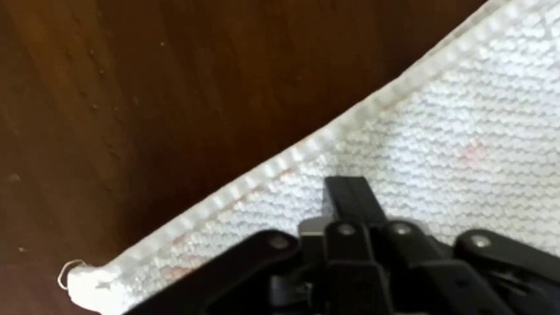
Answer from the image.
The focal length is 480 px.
Q: Identify the one closer to the camera: pixel (14,116) or the white napkin at (493,190). Tell me briefly.
A: Of pixel (14,116) and the white napkin at (493,190), nearest the camera position is pixel (14,116).
Q: depth of pixel (525,121)
Tell me briefly.
A: The camera is separated from pixel (525,121) by 18.3 cm.
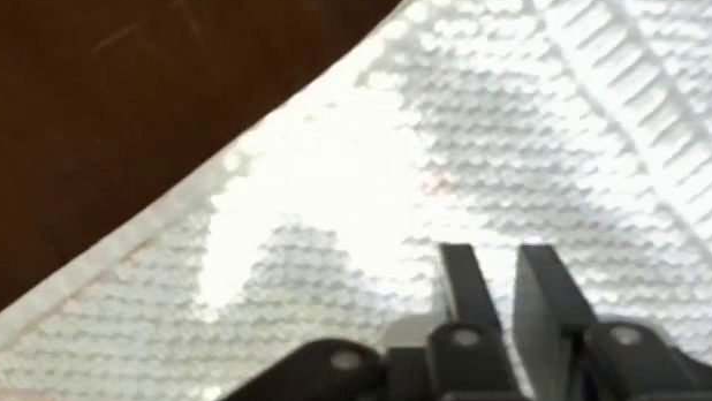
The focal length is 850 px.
Q: Identify the one closer to the camera: pixel (530,282) or pixel (53,371). Tell me briefly.
A: Of pixel (530,282) and pixel (53,371), nearest the camera position is pixel (530,282).
Q: depth of the knit white cloth at (259,330)
Tell me briefly.
A: The camera is separated from the knit white cloth at (259,330) by 20.5 cm.
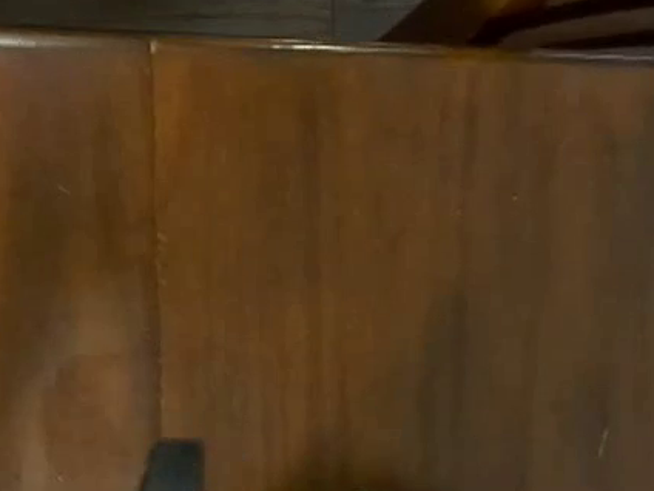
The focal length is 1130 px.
Q: Identify the one closer to the camera: pixel (617,0) or pixel (330,67). Tell me briefly.
A: Of pixel (617,0) and pixel (330,67), nearest the camera position is pixel (330,67).
Q: depth of pixel (606,161)
Tell me briefly.
A: The camera is separated from pixel (606,161) by 54.7 cm.
